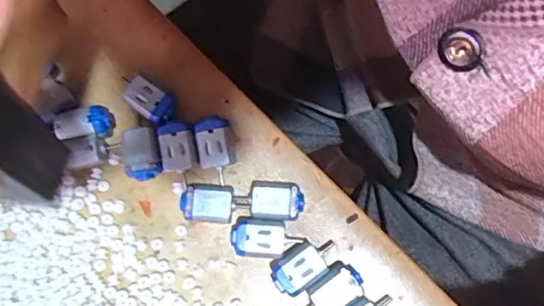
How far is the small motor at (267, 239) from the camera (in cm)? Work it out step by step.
Edge pixels: (231, 229), (305, 239)
Physical size ≈ 3.9 cm
Size in pixels = √((305 − 231)² + (239 − 229)²) = 75 px
Focal length ≈ 520 px
Distance from the camera = focal length × physical size / size in pixels = 520 × 3.9 / 75 = 27.0 cm
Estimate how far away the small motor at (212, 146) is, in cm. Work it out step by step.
Edge pixels: (210, 116), (222, 185)
Physical size ≈ 3.8 cm
Size in pixels = √((222 − 210)² + (185 − 116)²) = 70 px
Distance from the camera = focal length × physical size / size in pixels = 520 × 3.8 / 70 = 28.2 cm
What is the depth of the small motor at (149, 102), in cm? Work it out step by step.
Edge pixels: (126, 86), (175, 116)
Physical size ≈ 3.1 cm
Size in pixels = √((175 − 126)² + (116 − 86)²) = 57 px
Distance from the camera = focal length × physical size / size in pixels = 520 × 3.1 / 57 = 28.3 cm
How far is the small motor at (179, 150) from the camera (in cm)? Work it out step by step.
Edge pixels: (173, 120), (185, 188)
Physical size ≈ 3.7 cm
Size in pixels = √((185 − 173)² + (188 − 120)²) = 69 px
Distance from the camera = focal length × physical size / size in pixels = 520 × 3.7 / 69 = 27.9 cm
